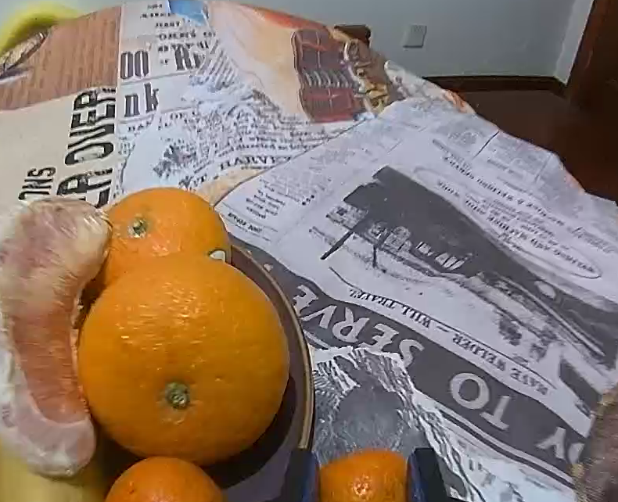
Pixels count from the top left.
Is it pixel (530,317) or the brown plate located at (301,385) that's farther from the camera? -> Between pixel (530,317) and the brown plate located at (301,385), the more distant from the lens is pixel (530,317).
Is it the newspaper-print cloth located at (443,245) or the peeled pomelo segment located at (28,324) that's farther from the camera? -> Between the newspaper-print cloth located at (443,245) and the peeled pomelo segment located at (28,324), the more distant from the lens is the newspaper-print cloth.
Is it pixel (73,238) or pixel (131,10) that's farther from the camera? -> Between pixel (73,238) and pixel (131,10), the more distant from the lens is pixel (131,10).
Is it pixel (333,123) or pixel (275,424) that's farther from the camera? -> Between pixel (333,123) and pixel (275,424), the more distant from the lens is pixel (333,123).
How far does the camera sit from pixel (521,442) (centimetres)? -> In this image, the depth of pixel (521,442) is roughly 15.3 centimeters.
